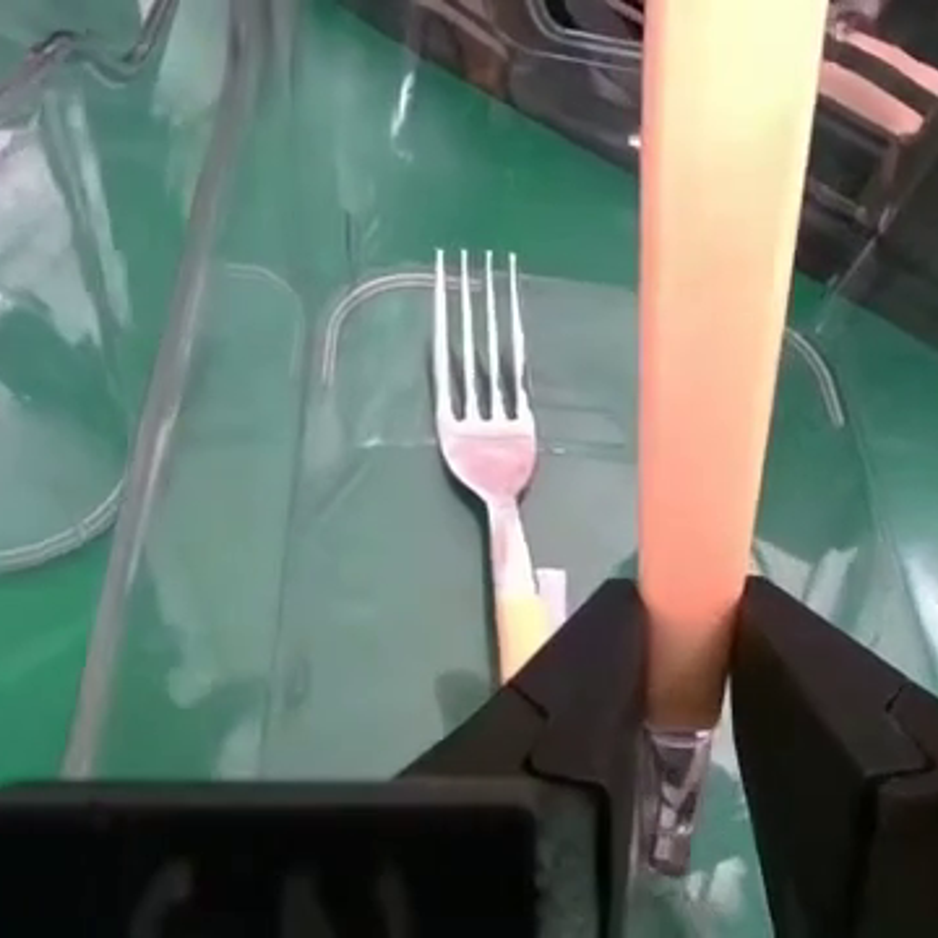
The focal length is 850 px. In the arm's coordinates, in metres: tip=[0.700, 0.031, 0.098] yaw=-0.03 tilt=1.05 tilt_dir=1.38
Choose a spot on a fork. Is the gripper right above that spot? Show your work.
Fork: pixel (485, 433)
Going straight down, the gripper lands at: (672, 616)
Gap right in the image ≈ -0.019 m
Gap up in the image ≈ 0.085 m
Image right, in the arm's axes = (cos(yaw), sin(yaw)) = (cos(-0.03), sin(-0.03)) = (1.000, -0.030)
Image up, in the arm's axes = (-sin(yaw), cos(yaw)) = (0.030, 1.000)
Move = gap right × image right + gap up × image up = -0.019 × (1.000, -0.030) + 0.085 × (0.030, 1.000) = (-0.016, 0.086) m
New position = tip + move = (0.700, 0.031) + (-0.016, 0.086) = (0.684, 0.117) m
Length of the move = √((-0.016)² + 0.086²) = 0.087 m
Lined up (within 0.02 m)? 0.087 ≥ 0.02, so no
